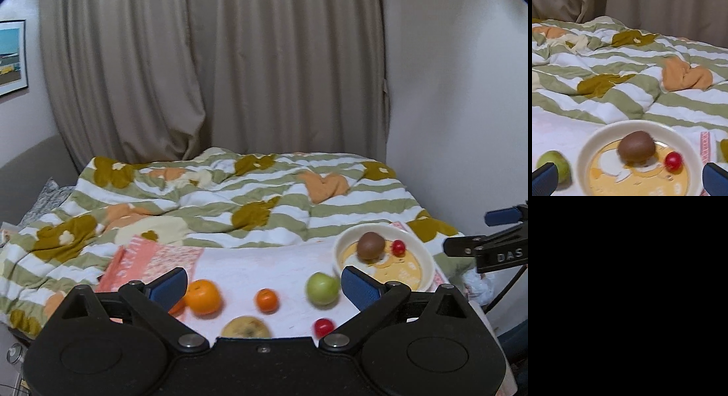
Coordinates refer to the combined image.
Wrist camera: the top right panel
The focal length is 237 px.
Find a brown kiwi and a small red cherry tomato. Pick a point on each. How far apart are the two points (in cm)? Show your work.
Brown kiwi: pixel (636, 150), depth ≈ 37.2 cm
Small red cherry tomato: pixel (673, 161), depth ≈ 36.7 cm
Difference in the image plane ≈ 6.1 cm
Depth difference = 37.2 - 36.7 = 0.5 cm
Total distance = √(difference in the image plane² + depth difference²) = √(6.1² + 0.5²) = 6.1 cm
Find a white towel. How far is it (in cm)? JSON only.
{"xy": [537, 130], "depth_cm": 44.7}
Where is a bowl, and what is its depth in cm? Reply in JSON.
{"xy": [591, 149], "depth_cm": 39.0}
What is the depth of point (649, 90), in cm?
84.1
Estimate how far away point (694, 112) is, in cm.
80.3
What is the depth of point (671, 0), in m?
1.309
